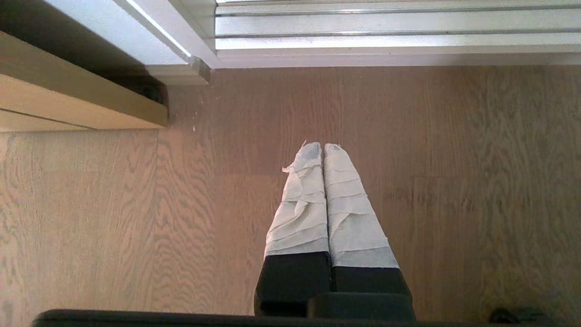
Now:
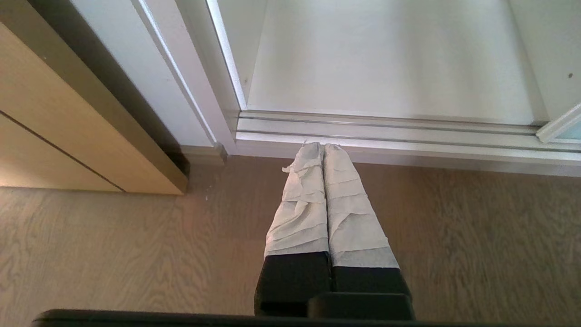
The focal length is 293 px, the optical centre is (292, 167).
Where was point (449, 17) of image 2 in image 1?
out of view
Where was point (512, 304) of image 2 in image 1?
[554, 228]
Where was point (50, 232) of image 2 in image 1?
[30, 181]
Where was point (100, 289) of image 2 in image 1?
[101, 237]
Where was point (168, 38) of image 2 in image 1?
out of view
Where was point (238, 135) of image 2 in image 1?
[217, 43]
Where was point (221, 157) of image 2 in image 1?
[201, 76]
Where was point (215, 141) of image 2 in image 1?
[189, 56]
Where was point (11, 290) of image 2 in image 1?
[14, 241]
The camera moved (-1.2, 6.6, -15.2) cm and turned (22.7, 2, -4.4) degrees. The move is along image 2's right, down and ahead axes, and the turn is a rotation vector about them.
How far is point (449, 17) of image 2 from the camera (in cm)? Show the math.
Match in image 1: out of view, so can't triangulate
Depth by eye ≈ 88.9 cm
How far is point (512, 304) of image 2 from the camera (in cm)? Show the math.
Match in image 1: (554, 228)
Lens distortion: small
Without the rotation = (554, 228) rotated by (-22.7, -2, 4.4) degrees = (575, 388)
Disparity in y = 388 - 304 = 84 px
Pixels from centre = 388 - 167 = 221 px
Depth = (focal length · move down - pixels from centre · move ahead) / disparity = (293 · 6.6 - 221 · (-15.2)) / 84 = (1933.8 - (-3359.2)) / 84 = 5293 / 84 = 63.0 cm
